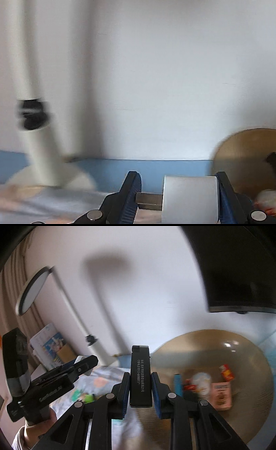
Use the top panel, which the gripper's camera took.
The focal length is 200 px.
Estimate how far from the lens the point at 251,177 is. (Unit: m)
0.280
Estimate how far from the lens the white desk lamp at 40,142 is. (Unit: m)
0.218
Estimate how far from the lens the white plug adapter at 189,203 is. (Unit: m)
0.091
